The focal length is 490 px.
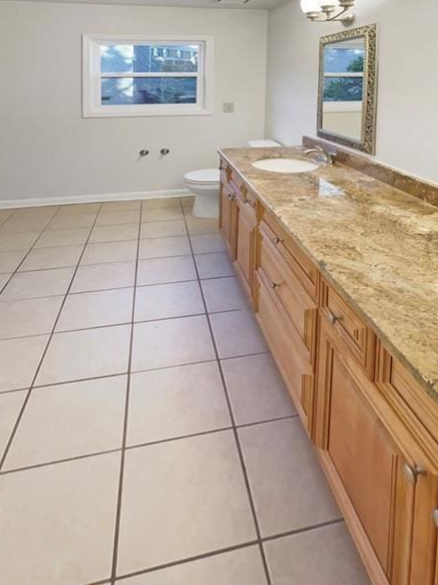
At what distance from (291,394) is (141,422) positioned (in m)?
0.61

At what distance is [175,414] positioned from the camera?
2.03m

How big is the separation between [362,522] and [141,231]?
3.39 m

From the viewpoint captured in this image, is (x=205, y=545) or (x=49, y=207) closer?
(x=205, y=545)

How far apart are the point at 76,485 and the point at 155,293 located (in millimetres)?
1556

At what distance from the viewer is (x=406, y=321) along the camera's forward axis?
1025mm

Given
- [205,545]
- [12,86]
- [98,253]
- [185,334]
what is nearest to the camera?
[205,545]

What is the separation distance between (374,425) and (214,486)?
0.73 metres

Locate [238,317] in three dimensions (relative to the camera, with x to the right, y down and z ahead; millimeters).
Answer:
(114, 140, 2782)

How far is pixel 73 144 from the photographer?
16.2 ft

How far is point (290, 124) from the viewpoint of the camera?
13.4 ft

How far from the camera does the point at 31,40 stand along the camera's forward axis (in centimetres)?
454

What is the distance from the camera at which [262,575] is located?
1.37 m

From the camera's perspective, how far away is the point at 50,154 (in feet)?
16.1

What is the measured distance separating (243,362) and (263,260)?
0.50 metres

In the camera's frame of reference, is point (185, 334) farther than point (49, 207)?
No

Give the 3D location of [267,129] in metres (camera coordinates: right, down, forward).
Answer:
(0.50, -1.68, 5.00)

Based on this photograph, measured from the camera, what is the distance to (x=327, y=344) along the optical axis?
1.43 m

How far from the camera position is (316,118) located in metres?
3.36

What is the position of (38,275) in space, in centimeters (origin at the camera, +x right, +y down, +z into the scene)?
(-122, -12, 340)

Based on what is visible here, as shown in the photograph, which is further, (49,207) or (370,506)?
(49,207)

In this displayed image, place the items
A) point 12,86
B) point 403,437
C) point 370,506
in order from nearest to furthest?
point 403,437, point 370,506, point 12,86

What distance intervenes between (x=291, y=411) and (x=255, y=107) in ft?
12.9
